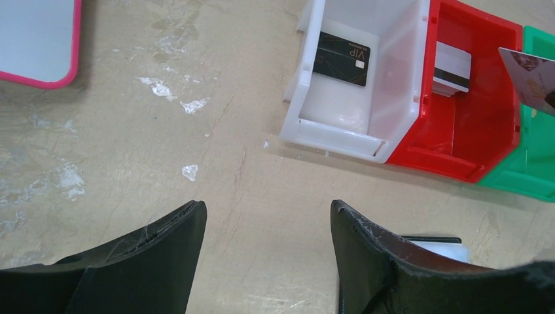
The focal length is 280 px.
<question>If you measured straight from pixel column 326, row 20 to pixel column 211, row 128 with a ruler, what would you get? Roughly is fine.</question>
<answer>19 cm</answer>
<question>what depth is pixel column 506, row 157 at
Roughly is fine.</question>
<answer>30 cm</answer>
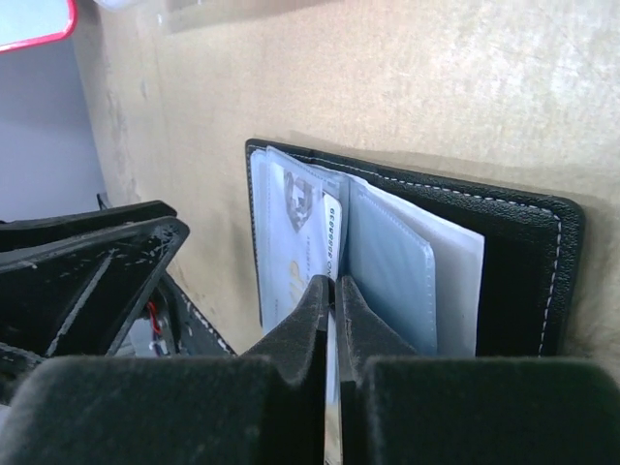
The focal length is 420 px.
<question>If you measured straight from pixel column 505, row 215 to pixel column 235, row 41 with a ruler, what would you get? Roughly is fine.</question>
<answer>15 cm</answer>
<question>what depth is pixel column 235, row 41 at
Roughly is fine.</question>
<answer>20 cm</answer>
